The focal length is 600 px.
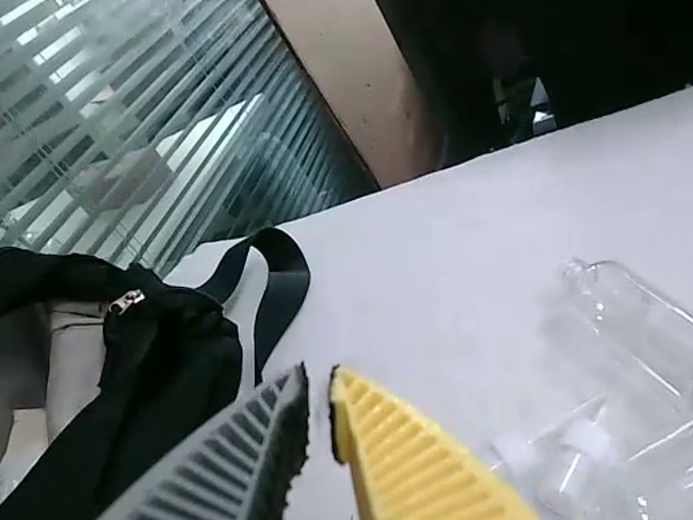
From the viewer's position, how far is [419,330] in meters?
0.436

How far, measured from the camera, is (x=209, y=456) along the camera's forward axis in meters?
0.098

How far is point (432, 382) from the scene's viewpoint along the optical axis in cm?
39.2

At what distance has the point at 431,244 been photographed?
50.9cm

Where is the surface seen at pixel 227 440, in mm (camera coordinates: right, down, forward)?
(-20, 31, 101)

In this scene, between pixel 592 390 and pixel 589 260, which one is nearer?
pixel 592 390

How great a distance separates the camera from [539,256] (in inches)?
17.11

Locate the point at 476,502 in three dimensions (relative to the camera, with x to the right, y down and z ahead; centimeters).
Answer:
(2.0, 3.7, 9.2)

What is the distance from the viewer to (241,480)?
94 millimetres

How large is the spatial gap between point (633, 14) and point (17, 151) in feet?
2.454

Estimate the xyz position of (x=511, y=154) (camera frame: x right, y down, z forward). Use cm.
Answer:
(15.2, -9.7, 55.7)

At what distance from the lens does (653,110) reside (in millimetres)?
502

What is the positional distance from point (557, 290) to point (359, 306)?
0.523 feet

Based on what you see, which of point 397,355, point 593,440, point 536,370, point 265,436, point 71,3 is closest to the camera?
point 265,436

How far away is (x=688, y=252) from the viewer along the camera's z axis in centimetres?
37.4

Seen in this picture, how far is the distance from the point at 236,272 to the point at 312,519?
0.294 m

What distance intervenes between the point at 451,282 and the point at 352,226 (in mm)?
164

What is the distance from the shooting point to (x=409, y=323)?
44.6 cm

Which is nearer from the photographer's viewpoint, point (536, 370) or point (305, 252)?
point (536, 370)

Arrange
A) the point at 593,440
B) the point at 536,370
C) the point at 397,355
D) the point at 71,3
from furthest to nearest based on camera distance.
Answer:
the point at 71,3, the point at 397,355, the point at 536,370, the point at 593,440

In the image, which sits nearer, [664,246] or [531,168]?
[664,246]

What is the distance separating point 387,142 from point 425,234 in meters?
0.852
